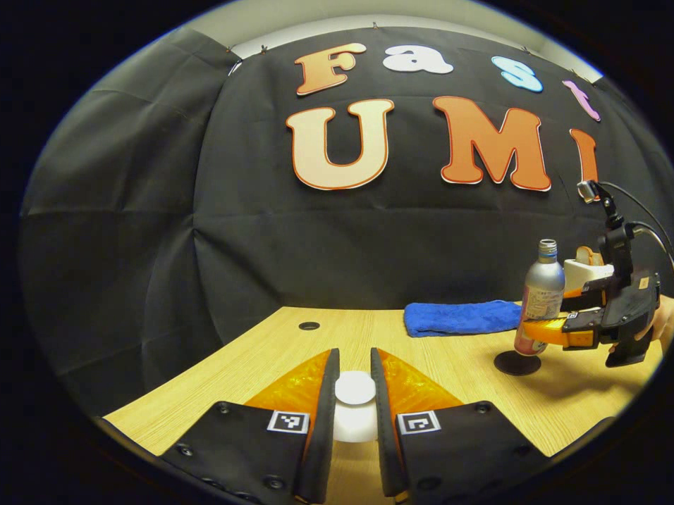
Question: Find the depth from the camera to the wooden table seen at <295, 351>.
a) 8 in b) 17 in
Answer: b

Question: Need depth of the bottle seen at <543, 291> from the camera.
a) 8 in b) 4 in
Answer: a

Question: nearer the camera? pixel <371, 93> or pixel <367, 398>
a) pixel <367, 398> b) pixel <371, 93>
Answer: a

